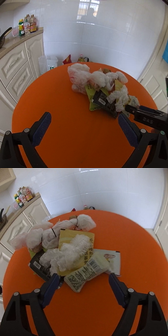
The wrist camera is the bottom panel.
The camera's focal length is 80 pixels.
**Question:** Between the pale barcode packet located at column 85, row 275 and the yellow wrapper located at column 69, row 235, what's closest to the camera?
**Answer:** The pale barcode packet

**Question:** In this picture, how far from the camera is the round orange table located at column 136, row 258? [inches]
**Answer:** About 5.8in

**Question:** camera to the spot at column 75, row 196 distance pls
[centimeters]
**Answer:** About 84.2cm

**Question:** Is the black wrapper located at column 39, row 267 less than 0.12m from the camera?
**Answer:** No

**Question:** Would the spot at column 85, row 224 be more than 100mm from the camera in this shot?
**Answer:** Yes

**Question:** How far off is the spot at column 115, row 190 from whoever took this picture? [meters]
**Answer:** About 0.692m

